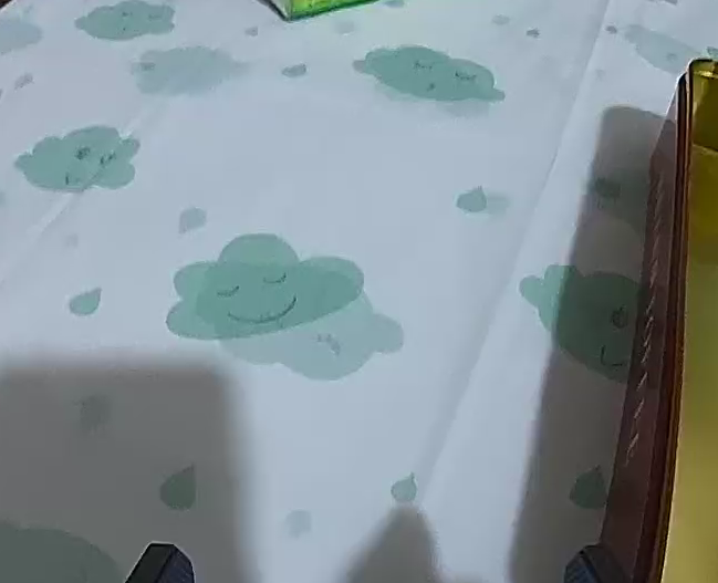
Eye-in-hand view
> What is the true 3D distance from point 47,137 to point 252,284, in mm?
146 mm
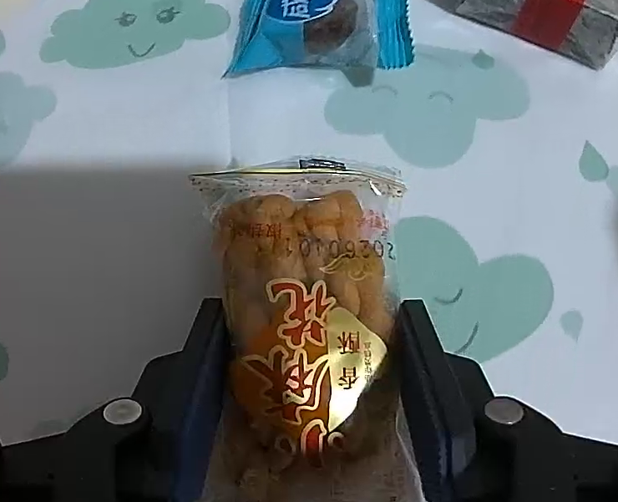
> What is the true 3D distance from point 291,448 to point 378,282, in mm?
40 mm
